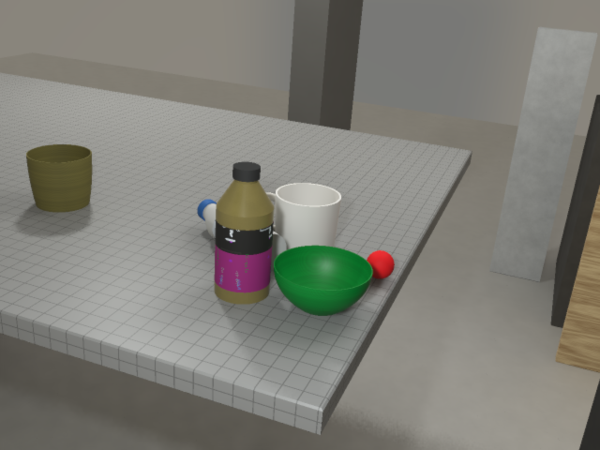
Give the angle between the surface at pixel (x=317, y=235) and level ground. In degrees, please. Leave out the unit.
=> 87
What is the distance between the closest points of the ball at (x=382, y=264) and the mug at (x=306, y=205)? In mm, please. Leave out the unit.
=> 61
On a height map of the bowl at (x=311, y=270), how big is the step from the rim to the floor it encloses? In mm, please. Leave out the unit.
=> 46
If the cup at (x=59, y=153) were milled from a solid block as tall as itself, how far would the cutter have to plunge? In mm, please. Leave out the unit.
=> 74
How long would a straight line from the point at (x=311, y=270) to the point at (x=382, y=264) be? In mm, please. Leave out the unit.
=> 88
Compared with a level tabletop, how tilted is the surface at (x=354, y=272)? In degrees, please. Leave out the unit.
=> 65
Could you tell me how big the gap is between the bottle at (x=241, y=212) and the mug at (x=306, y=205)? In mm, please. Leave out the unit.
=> 74
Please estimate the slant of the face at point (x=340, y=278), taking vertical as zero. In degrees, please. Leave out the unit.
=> 39
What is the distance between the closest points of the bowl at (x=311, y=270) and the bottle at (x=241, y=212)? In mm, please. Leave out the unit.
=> 5
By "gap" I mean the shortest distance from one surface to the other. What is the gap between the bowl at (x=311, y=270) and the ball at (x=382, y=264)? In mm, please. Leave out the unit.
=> 39
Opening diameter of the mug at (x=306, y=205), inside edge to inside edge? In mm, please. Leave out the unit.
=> 81
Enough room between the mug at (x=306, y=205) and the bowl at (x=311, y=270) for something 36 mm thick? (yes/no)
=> yes
